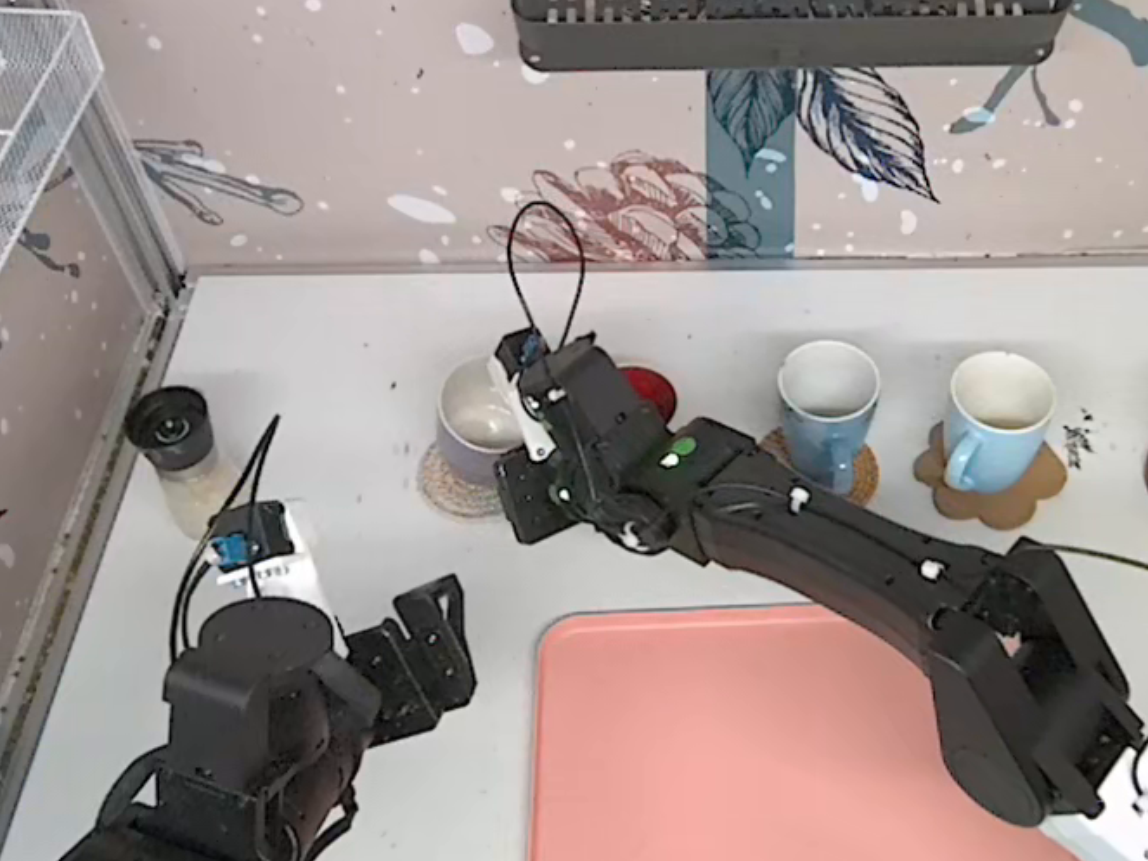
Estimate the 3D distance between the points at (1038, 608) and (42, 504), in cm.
87.2
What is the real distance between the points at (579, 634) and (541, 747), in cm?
9.3
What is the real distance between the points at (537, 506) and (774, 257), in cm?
46.5
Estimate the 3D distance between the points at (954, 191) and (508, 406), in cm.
59.8
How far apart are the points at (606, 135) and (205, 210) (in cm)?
40.4
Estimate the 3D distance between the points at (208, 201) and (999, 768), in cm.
93.6
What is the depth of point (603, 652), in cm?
96.4
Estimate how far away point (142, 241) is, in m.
1.213
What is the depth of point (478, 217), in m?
1.235
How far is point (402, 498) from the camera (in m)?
1.068
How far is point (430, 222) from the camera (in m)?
1.233
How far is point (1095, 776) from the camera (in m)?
0.655
